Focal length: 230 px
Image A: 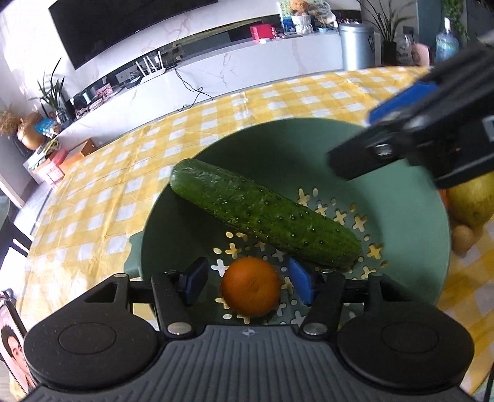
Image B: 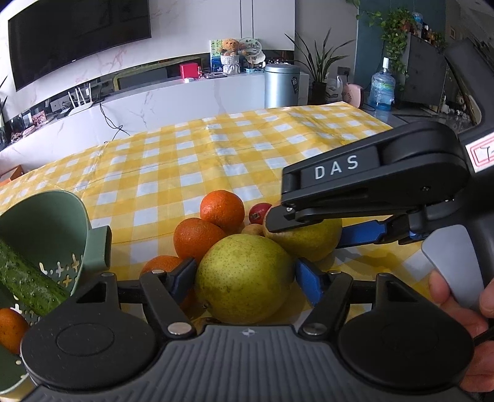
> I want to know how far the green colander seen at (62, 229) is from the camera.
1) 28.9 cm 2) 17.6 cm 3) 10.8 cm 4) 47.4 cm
2
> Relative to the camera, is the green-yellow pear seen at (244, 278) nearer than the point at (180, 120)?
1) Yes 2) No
1
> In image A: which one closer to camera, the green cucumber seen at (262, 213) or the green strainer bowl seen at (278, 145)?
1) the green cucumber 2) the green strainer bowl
1
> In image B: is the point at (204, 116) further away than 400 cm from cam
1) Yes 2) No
2
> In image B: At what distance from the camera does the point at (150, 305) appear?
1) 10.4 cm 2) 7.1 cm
2
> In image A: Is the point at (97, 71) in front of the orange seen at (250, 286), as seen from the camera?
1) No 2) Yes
1
